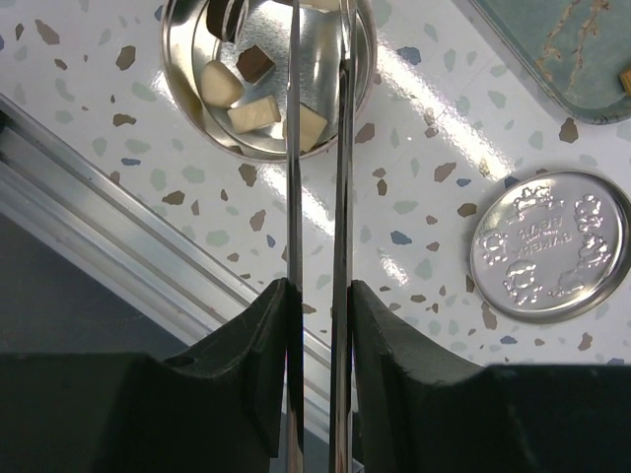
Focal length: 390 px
relative to the floral blue tray at pixel (573, 43), is the round tin at pixel (550, 251) down or up in the photo down
On which side of the gripper does the round tin at pixel (550, 251) appear in the picture, right or left? right
Which way should someone move the floral blue tray at pixel (573, 43) so it appears centred left-to-right in the photo, with the camera unchanged? left
